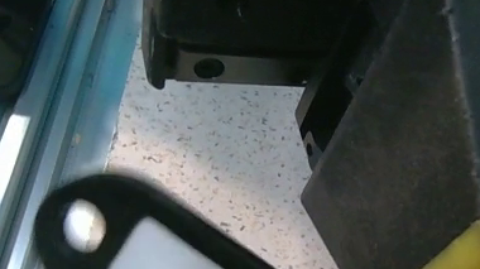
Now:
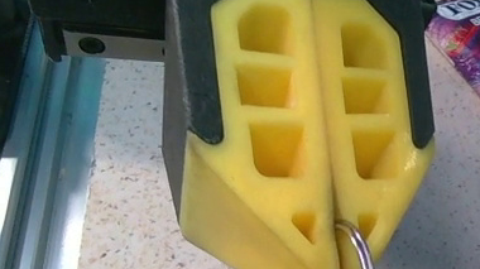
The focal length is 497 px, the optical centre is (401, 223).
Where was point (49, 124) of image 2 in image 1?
[70, 84]
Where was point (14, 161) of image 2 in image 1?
[26, 120]
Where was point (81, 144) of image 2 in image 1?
[103, 112]
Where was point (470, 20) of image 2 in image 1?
out of view
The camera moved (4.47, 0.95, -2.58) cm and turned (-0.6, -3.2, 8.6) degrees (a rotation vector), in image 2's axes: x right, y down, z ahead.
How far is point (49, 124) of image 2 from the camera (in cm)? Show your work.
Match in image 1: (70, 84)
Lens distortion: small
Without the rotation = (70, 84) rotated by (0.6, 3.2, -8.6) degrees = (91, 131)
Parallax in x = 91 - 49 = 42 px
Pixels from centre = 91 - 401 = -310 px
Depth = (focal length * move right - pixels from centre * move ahead) / parallax = (497 * 4.47 - (-310) * (-2.58)) / 42 = (2221.59 - 799.8) / 42 = 1421.79 / 42 = 33.9 cm
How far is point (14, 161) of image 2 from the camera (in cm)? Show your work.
Match in image 1: (26, 120)
Lens distortion: too large to triangulate
Estimated depth: about 30.9 cm
